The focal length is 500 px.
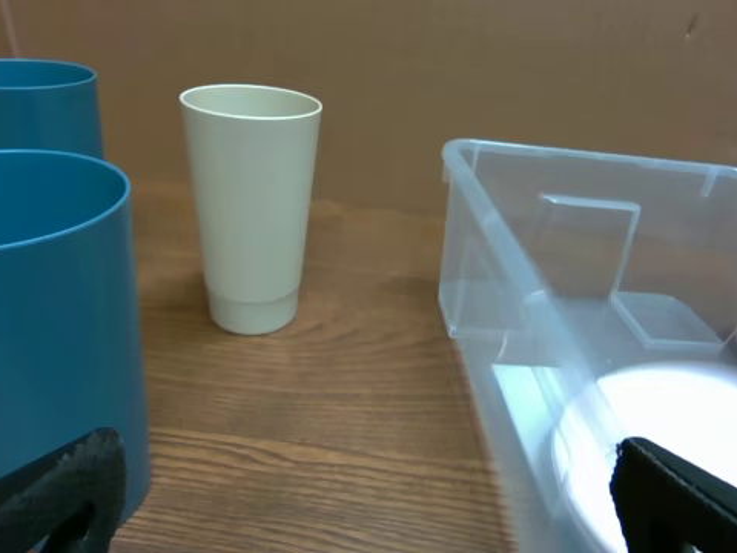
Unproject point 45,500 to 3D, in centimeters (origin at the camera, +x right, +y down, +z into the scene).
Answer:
(-4.7, 3.3, 7.2)

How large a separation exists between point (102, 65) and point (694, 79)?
0.647 metres

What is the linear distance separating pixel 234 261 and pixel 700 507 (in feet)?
1.013

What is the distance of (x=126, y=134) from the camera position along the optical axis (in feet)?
1.951

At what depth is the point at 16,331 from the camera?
0.528ft

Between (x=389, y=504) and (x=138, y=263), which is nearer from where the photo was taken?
(x=389, y=504)

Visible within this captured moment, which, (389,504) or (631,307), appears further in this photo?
(631,307)

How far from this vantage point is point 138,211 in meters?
0.542

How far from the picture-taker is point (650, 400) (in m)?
0.315

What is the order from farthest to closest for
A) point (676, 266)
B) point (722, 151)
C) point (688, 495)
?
point (722, 151), point (676, 266), point (688, 495)

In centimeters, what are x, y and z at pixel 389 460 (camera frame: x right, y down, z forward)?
(1.2, 10.9, 29.5)

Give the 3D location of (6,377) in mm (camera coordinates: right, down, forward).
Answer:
(-123, 34, 168)

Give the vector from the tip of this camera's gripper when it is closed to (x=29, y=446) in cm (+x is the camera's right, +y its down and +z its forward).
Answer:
(-12.8, 3.0, 9.2)

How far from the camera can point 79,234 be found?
6.31 inches

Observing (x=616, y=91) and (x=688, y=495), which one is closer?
(x=688, y=495)

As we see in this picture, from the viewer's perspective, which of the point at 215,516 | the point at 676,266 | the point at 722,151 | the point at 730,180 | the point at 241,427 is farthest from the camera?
the point at 722,151

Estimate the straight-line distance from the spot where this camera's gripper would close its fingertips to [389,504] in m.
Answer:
0.197

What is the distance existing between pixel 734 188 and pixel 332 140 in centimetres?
39.8

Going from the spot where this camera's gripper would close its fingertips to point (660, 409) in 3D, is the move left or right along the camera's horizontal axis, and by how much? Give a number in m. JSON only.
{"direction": "right", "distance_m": 0.185}

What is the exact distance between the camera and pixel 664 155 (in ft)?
1.857

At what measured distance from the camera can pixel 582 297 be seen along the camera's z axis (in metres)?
0.468

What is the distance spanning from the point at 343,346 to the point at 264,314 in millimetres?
64

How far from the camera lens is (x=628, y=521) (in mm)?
89

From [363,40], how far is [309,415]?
0.398m

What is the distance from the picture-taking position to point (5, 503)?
0.066m

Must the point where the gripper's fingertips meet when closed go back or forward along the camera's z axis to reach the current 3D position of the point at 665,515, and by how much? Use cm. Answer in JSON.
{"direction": "back", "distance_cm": 1.7}

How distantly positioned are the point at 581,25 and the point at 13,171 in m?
0.516
